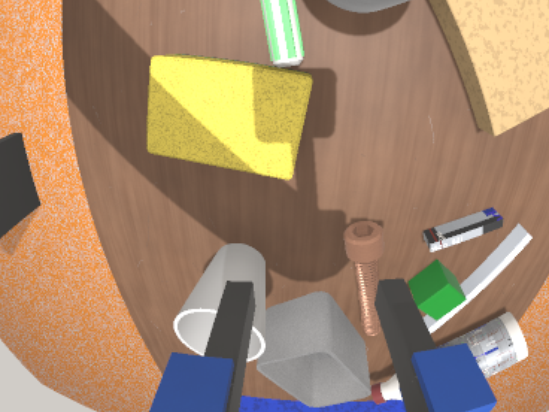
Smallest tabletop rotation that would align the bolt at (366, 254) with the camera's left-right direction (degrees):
76°
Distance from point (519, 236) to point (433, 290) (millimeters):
103 millimetres
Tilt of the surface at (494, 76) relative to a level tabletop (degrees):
0°
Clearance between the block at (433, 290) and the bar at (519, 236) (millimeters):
19 millimetres
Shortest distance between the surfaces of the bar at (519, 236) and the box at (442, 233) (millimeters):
39 millimetres
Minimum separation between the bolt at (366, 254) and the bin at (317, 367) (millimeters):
12 millimetres
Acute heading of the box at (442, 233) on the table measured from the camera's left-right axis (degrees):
22°
